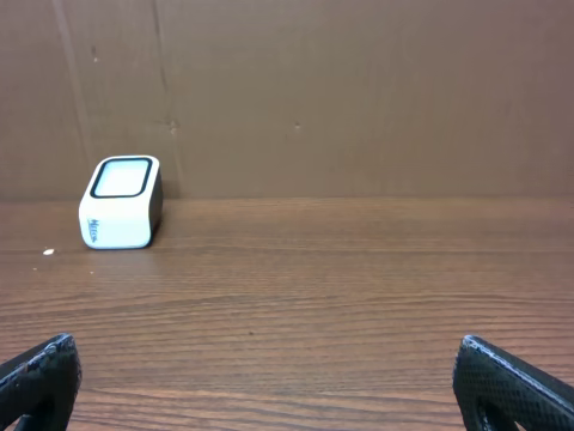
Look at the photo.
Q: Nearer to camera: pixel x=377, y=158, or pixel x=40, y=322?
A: Pixel x=40, y=322, I think.
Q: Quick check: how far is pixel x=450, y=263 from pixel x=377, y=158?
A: Looks like 8.6 inches.
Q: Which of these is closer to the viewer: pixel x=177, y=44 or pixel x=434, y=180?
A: Should be pixel x=177, y=44.
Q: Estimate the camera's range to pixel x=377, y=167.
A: It's 24.5 inches away.
